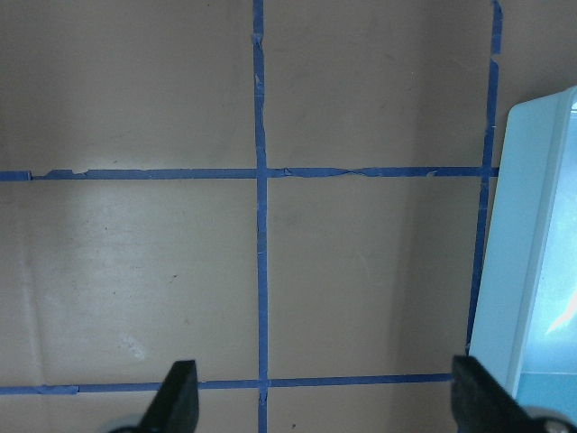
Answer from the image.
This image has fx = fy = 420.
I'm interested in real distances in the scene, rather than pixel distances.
What is the Euclidean distance between pixel column 487, row 400 and pixel column 473, row 189? Reply in plain English.
I get 367 millimetres.
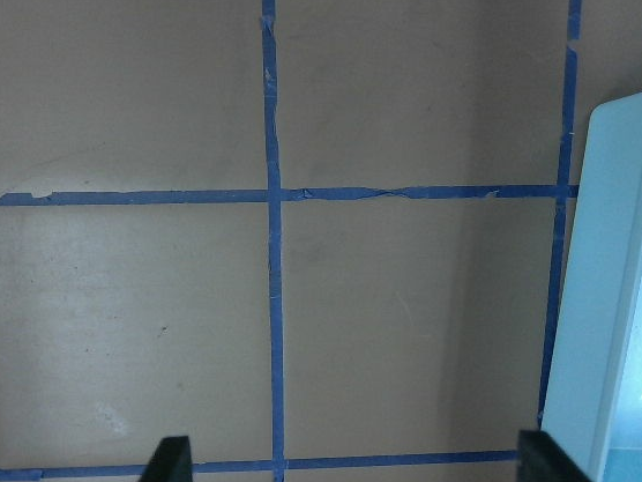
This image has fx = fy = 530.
What is the Euclidean distance between pixel column 241, row 386 and pixel column 14, row 251? Reply in plain English.
I get 216 millimetres.
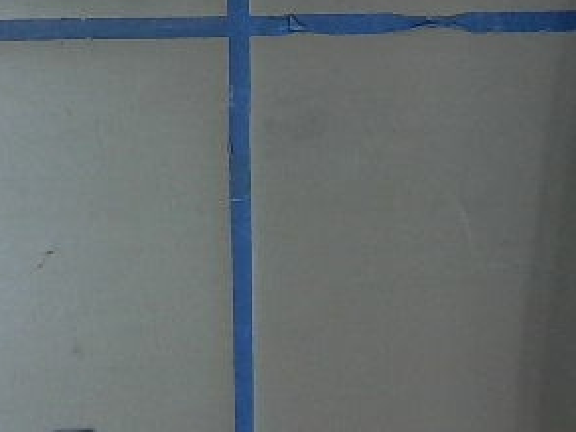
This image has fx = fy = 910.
What is the Euclidean distance between pixel column 356, row 423 and pixel column 547, row 36? Reply in plain English.
I get 221 millimetres.
